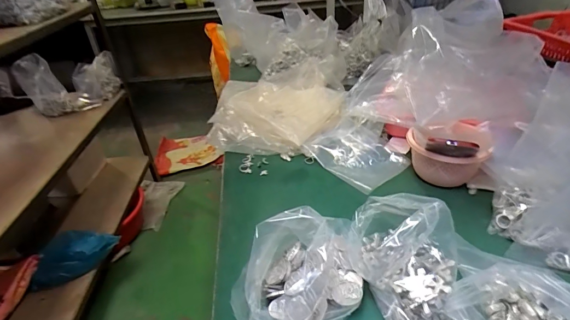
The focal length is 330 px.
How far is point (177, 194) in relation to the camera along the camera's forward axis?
1754 millimetres

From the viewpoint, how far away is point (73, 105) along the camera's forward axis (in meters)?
1.348

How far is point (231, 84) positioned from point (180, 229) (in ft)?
2.644

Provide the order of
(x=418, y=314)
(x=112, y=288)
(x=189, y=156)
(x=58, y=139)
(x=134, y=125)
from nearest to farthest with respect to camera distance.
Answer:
(x=418, y=314) < (x=58, y=139) < (x=112, y=288) < (x=189, y=156) < (x=134, y=125)

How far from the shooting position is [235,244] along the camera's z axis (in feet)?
1.823

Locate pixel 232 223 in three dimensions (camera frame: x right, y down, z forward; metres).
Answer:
(-0.094, 0.112, 0.592)

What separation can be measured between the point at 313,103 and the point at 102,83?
1031mm

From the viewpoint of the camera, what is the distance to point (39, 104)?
4.345 feet

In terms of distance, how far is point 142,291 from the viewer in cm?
132.3

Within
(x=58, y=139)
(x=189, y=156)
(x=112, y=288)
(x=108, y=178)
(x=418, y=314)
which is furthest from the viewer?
(x=189, y=156)

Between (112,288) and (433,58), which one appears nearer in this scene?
(433,58)

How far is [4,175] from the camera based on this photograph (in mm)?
1005

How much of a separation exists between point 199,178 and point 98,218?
1.837ft

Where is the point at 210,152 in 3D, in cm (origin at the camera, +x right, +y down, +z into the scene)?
(-45.0, -4.8, 201.0)

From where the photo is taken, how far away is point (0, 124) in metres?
1.294

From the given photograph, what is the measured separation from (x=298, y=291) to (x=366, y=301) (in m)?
0.098

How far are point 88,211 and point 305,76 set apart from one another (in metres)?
1.133

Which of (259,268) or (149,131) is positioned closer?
(259,268)

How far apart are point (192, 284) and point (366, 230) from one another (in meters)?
1.056

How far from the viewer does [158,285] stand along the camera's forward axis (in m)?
1.355

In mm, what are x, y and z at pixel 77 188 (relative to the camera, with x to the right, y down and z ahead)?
(-904, 123, 1456)

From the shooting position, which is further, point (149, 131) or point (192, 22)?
point (149, 131)

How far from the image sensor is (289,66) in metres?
1.093
